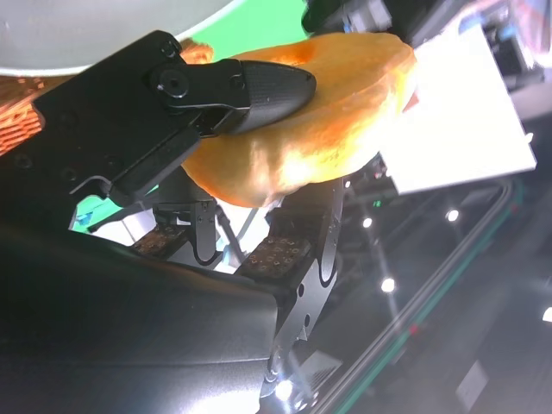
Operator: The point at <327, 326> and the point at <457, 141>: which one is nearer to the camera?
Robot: Pretty sure it's the point at <457, 141>.
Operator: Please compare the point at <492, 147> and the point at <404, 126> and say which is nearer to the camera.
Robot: The point at <492, 147>, it seems.
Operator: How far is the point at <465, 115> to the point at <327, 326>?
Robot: Close to 2.88 m.
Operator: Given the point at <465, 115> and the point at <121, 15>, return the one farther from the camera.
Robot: The point at <465, 115>, I'd say.
